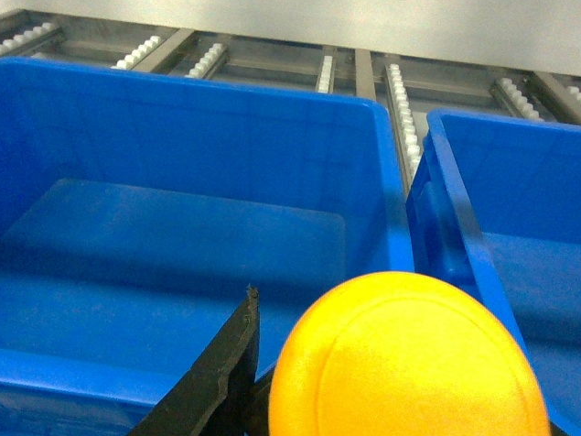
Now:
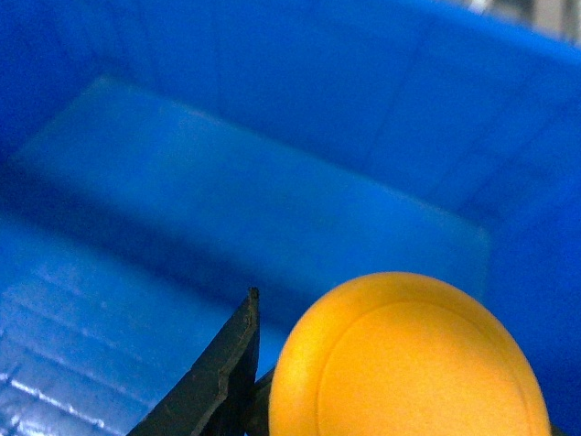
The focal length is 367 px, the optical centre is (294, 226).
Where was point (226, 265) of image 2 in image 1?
[167, 269]
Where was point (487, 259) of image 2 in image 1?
[343, 230]
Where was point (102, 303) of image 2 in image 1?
[82, 309]
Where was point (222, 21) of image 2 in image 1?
[138, 123]
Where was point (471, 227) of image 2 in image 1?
[330, 214]
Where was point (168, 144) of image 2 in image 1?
[115, 209]
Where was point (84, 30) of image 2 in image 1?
[47, 150]
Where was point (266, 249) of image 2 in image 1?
[194, 255]
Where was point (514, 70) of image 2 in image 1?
[299, 111]
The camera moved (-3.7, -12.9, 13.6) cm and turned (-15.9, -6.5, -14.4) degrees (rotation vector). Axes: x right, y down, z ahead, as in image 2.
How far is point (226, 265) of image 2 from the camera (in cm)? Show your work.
Match in image 1: (167, 269)
Lens distortion: small
With the camera's turn undone = (167, 269) rotated by (15.9, 6.5, 14.4) degrees = (216, 140)
Shift in y = 140 - 265 = -125 px
Pixels from centre = 140 - 226 = -86 px
Depth = (focal length * move down - pixels from centre * move ahead) / shift = (367 * (-12.9) - (-86) * 13.6) / (-125) = (-4734.3 - (-1169.6)) / (-125) = -3564.7 / (-125) = 28.5 cm
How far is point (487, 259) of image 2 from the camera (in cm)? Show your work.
Match in image 1: (343, 230)
Lens distortion: small
With the camera's turn undone = (343, 230) rotated by (15.9, 6.5, 14.4) degrees = (399, 144)
Shift in y = 144 - 259 = -115 px
Pixels from centre = 144 - 226 = -82 px
Depth = (focal length * move down - pixels from centre * move ahead) / shift = (367 * (-12.9) - (-82) * 13.6) / (-115) = (-4734.3 - (-1115.2)) / (-115) = -3619.1 / (-115) = 31.5 cm
